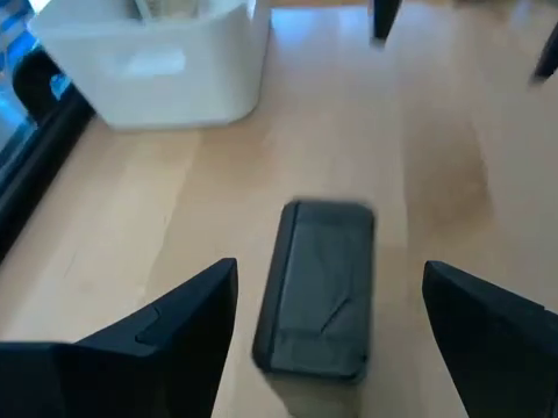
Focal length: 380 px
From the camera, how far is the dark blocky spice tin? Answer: About 11.1cm.
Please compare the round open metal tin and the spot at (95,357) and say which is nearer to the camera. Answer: I can't tell, because I don't see any round open metal tin.
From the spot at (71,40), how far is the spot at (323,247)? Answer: It comes to 21.4cm.
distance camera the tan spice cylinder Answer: There isn't a tan spice cylinder in this view.
